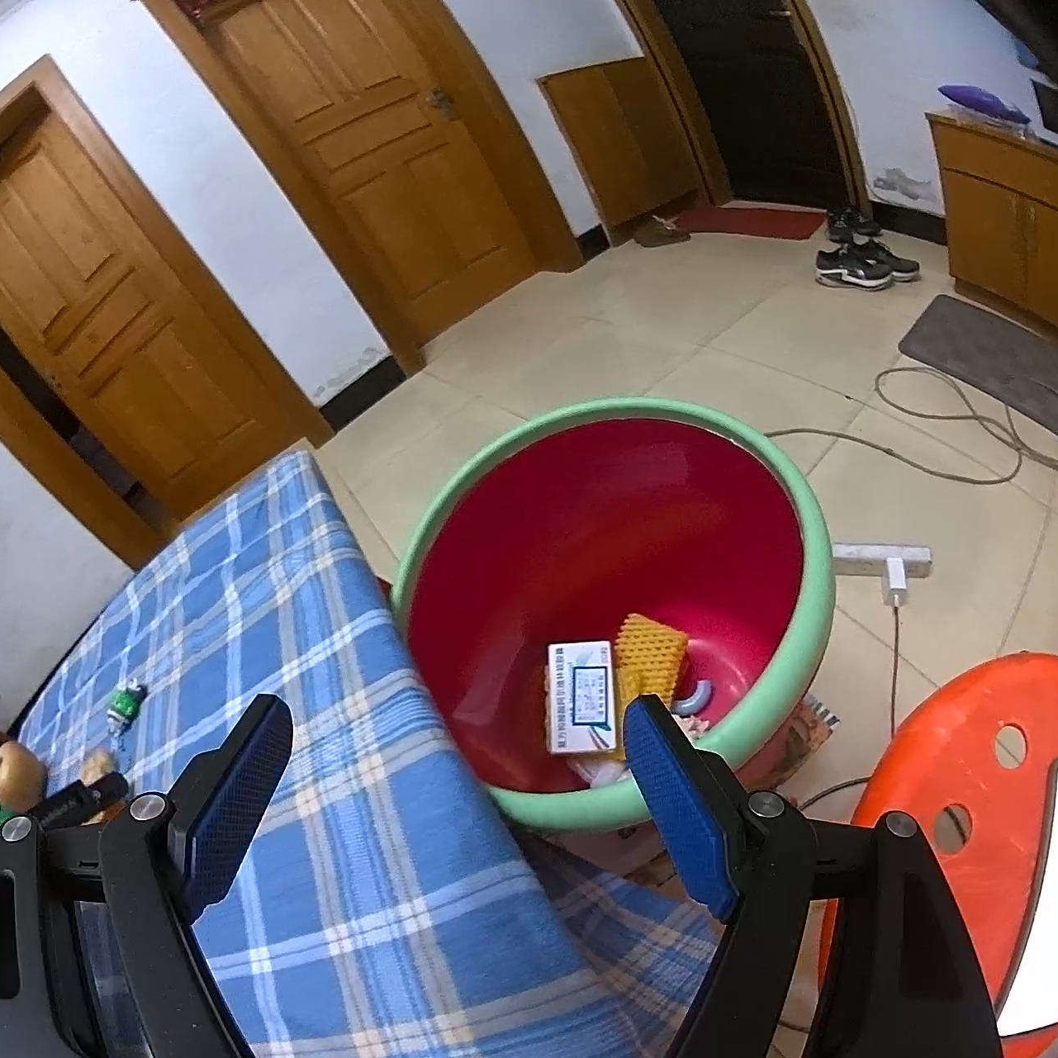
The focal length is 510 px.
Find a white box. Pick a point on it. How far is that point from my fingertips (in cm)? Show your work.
Where the fingertips would meet: at (466, 705), depth: about 12.9 cm
White box: at (581, 687), depth: about 38.1 cm
Ahead = object depth - fingertip depth = 38.1 - 12.9 = 25.2 cm
Right of the fingertips: about 9.1 cm
Down from the fingertips: about 5.8 cm
Straight-line distance = sqrt(ahead^2 + right^2 + down^2) = sqrt(25.2^2 + 9.1^2 + 5.8^2) = 27.4 cm
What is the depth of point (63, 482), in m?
1.46
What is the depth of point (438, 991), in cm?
13.1
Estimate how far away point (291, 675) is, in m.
0.27
